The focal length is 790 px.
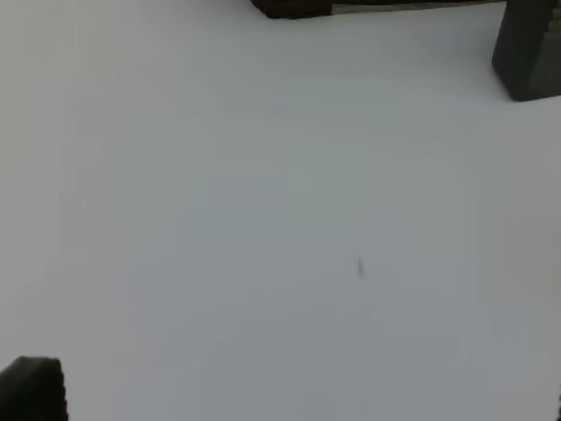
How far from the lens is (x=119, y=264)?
43.9cm

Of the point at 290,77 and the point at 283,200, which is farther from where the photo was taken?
the point at 290,77

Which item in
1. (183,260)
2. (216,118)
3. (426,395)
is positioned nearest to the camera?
(426,395)

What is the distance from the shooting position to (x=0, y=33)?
0.55m

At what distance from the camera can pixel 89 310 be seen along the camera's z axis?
422 millimetres

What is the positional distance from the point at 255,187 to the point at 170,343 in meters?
0.11

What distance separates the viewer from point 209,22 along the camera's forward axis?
557 millimetres

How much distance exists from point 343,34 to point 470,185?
0.490 ft

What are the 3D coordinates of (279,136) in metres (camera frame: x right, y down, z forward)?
(-0.001, -0.046, 0.494)

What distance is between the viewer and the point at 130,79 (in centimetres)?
52.4

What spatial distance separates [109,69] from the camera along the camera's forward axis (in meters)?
0.53

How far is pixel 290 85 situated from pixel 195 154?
0.08m

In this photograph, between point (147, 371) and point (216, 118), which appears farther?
point (216, 118)

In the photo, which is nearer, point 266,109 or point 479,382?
point 479,382

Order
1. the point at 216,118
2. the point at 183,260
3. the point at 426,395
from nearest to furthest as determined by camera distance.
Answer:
the point at 426,395
the point at 183,260
the point at 216,118

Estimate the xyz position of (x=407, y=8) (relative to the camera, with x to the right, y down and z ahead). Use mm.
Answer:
(90, -144, 562)

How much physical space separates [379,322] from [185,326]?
0.333 feet

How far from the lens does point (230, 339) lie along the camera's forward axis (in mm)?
413

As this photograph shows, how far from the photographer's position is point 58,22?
55.7 cm

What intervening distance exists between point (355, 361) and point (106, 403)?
0.12 meters

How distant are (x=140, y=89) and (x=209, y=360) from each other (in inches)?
7.84

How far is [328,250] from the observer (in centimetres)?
44.5

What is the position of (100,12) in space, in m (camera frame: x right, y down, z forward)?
(-0.129, -0.141, 0.564)
